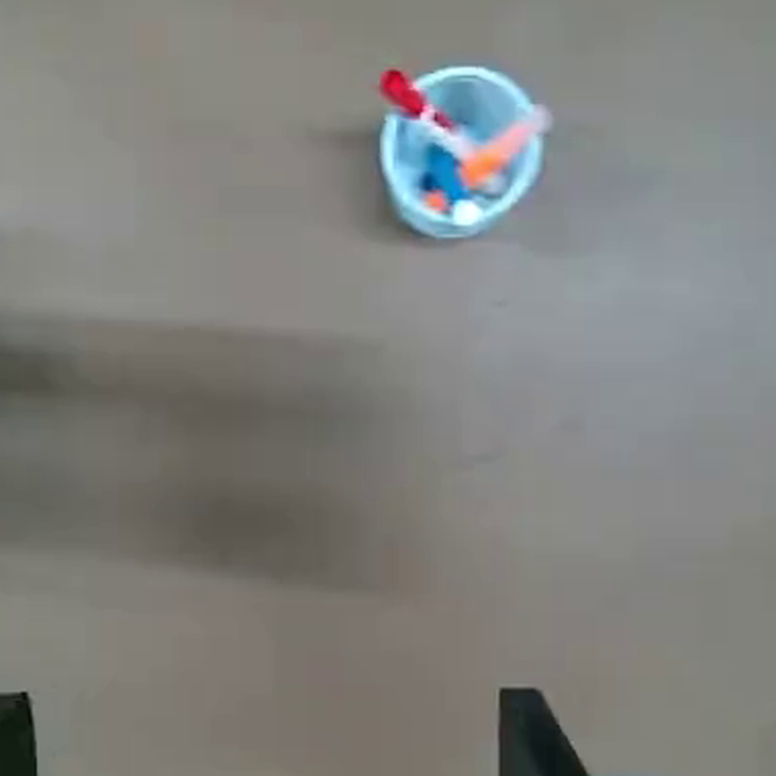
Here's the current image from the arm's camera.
**Question:** Ignoring left-right and up-down, how far ahead of the fingers along the gripper's pointing direction is the red pen at pixel <415, 99>?
A) 31.3 cm
B) 16.2 cm
**Answer:** A

**Question:** How far across, left or right, is the red pen at pixel <415, 99> from the jaws?
A) 6.3 cm to the right
B) 6.3 cm to the left
**Answer:** A

**Question:** In image space from the wrist cam, does the gripper go up or down toward the red pen at pixel <415, 99>?
A) down
B) up
**Answer:** B

